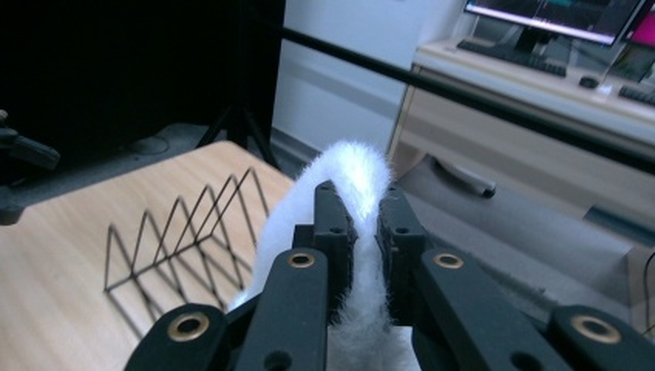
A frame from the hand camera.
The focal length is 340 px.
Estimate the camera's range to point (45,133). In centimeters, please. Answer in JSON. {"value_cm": 132.6}
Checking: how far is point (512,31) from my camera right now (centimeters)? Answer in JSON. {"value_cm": 166.0}
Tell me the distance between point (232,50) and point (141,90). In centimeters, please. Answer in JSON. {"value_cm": 47.8}
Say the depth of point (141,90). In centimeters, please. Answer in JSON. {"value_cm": 155.4}
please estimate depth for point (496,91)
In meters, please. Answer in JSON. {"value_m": 1.208}
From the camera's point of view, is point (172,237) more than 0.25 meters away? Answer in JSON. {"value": true}
